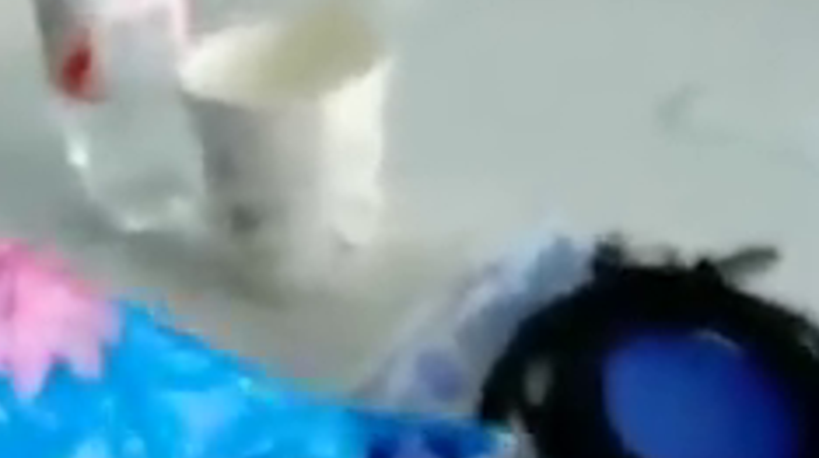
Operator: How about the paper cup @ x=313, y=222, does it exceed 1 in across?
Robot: yep
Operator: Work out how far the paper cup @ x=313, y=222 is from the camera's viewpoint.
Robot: The camera is 229 mm from the paper cup @ x=313, y=222.
